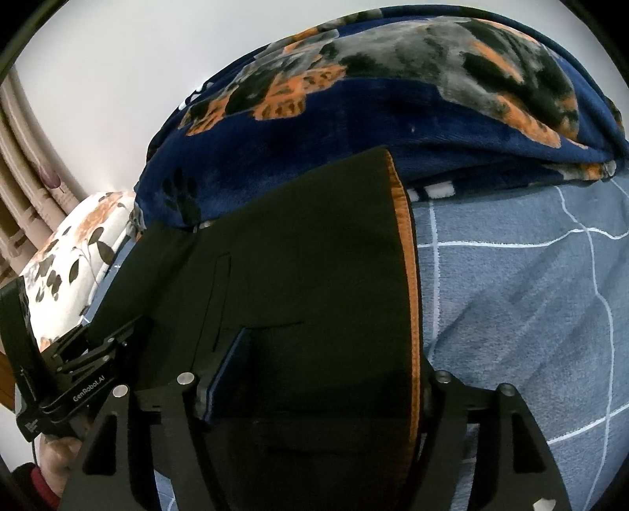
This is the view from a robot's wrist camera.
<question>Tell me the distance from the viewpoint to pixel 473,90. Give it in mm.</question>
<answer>94 mm</answer>
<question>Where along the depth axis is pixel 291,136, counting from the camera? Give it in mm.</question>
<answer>149 mm</answer>
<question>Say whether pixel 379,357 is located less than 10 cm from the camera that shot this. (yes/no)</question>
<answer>yes</answer>
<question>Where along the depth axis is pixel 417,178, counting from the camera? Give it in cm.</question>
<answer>14.3 cm</answer>
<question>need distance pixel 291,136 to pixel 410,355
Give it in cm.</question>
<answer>14.9 cm</answer>
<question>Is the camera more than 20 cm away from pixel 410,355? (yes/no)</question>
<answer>no</answer>
